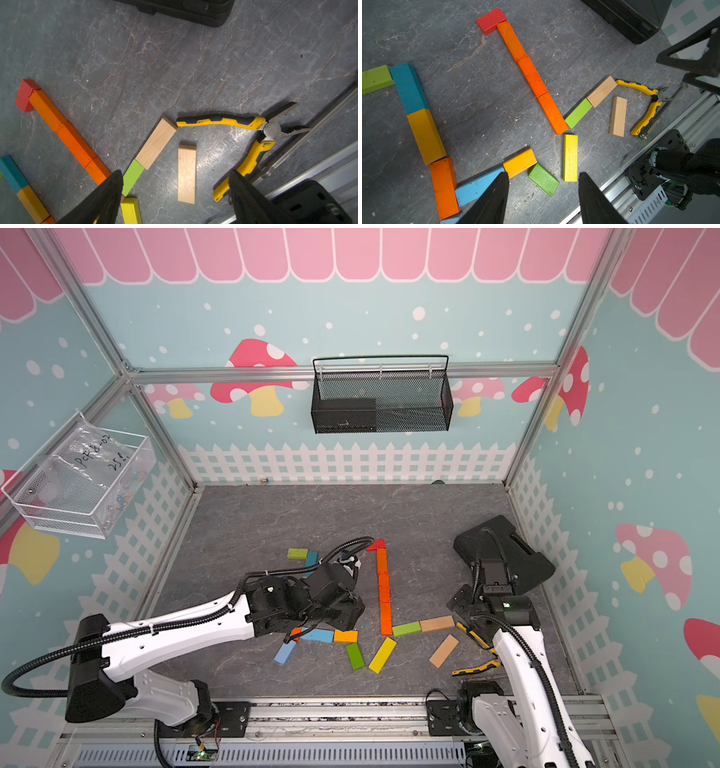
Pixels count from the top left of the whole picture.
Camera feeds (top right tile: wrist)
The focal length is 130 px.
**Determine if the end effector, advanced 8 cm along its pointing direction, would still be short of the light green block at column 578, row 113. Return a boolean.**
true

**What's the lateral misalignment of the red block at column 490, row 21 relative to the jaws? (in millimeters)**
left by 115 mm

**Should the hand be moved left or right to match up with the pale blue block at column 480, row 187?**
left

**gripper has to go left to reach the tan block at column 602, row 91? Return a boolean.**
false

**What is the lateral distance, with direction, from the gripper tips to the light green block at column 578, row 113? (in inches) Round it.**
right by 3 in

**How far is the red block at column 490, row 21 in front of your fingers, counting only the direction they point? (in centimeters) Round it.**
about 27 cm

